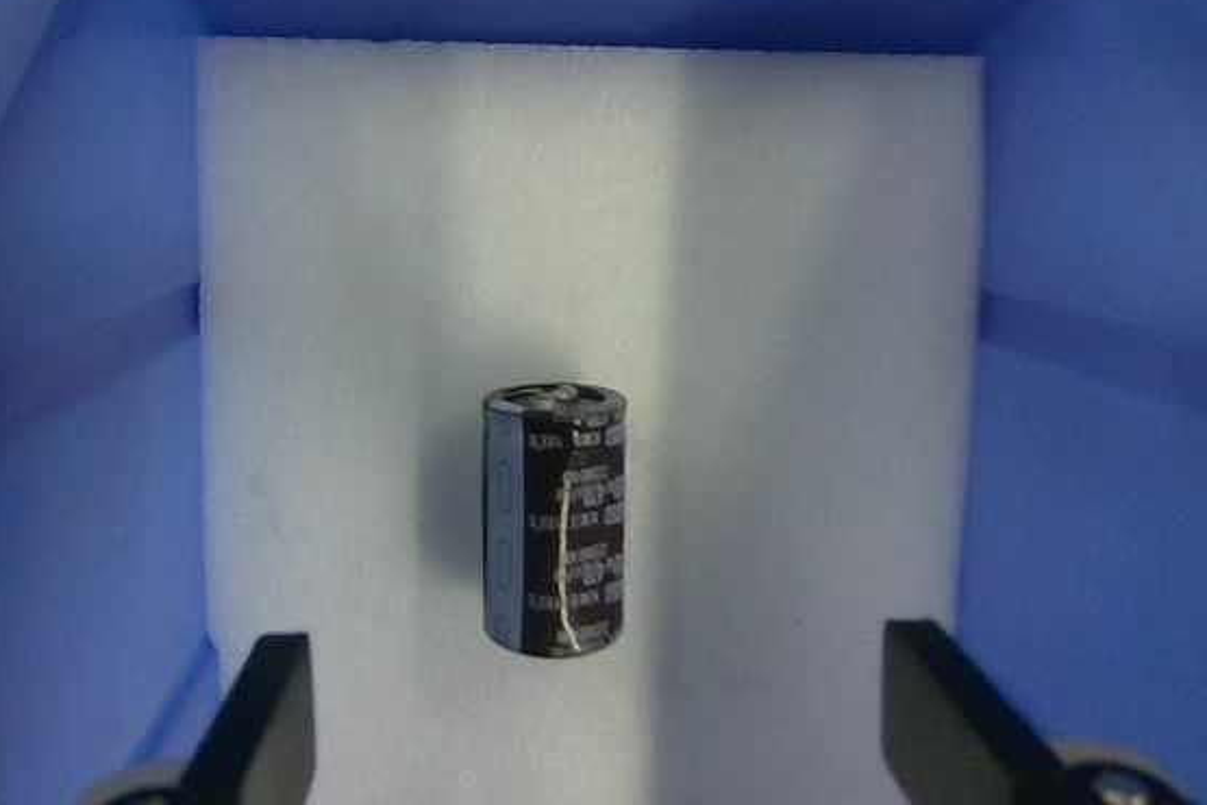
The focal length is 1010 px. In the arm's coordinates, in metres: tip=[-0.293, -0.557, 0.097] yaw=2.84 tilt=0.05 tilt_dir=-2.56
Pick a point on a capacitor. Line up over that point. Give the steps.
Capacitor: at (551, 436)
Where the gripper would land: (570, 566)
Gap right in the image ≈ -0.003 m
Gap up in the image ≈ 0.027 m
Image right, in the arm's axes = (cos(yaw), sin(yaw)) = (cos(2.84), sin(2.84)) = (-0.955, 0.297)
Image up, in the arm's axes = (-sin(yaw), cos(yaw)) = (-0.297, -0.955)
Move = gap right × image right + gap up × image up = -0.003 × (-0.955, 0.297) + 0.027 × (-0.297, -0.955) = (-0.005, -0.027) m
Target = tip + move = (-0.293, -0.557) + (-0.005, -0.027) = (-0.298, -0.584) m
Distance to move = √((-0.005)² + (-0.027)²) = 0.027 m
Lined up already (within 0.02 m)? 0.027 ≥ 0.02, so no
